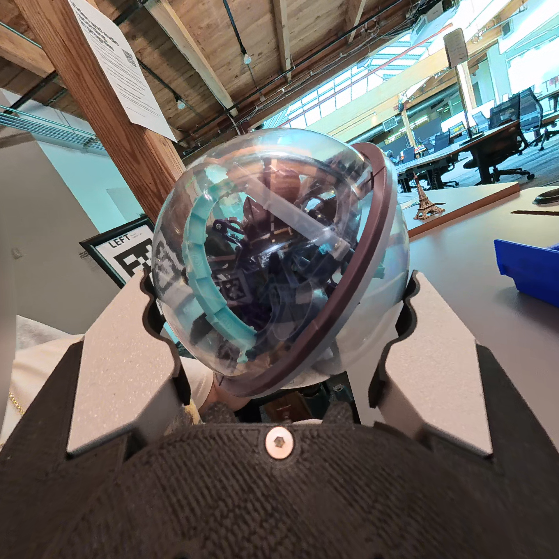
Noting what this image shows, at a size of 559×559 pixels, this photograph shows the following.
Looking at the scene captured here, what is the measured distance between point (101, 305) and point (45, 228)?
44.53 inches

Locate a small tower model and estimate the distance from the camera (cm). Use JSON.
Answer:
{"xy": [426, 202], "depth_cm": 92.9}

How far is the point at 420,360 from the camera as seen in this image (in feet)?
0.236

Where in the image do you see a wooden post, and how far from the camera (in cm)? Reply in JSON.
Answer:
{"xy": [100, 121], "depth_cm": 80.4}

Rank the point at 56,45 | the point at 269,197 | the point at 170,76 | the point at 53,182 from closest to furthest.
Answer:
the point at 269,197, the point at 56,45, the point at 53,182, the point at 170,76

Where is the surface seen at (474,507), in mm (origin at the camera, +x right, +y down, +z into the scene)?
(35, 41, 42)

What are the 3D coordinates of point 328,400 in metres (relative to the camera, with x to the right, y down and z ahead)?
(0.225, 0.553, 1.074)

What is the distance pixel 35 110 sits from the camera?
2772 mm

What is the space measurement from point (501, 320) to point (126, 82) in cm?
123.1

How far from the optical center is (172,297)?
4.34 inches

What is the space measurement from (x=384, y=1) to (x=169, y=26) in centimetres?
412.1

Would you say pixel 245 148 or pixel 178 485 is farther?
pixel 245 148

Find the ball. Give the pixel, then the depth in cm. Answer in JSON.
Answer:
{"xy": [281, 260], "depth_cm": 9.8}

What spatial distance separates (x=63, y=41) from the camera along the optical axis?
73.8 centimetres

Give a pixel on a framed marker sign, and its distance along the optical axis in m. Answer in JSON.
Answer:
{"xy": [127, 254], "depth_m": 0.711}

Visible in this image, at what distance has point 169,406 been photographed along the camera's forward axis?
0.067m

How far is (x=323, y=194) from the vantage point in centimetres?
10.2

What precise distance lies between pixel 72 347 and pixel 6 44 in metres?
3.600

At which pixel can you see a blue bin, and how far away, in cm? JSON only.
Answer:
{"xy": [529, 272], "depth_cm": 35.1}

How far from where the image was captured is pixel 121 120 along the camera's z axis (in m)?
0.794

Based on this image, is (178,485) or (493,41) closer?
(178,485)

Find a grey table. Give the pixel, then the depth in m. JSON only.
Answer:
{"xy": [453, 272], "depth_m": 0.541}

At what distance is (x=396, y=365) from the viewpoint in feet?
0.230
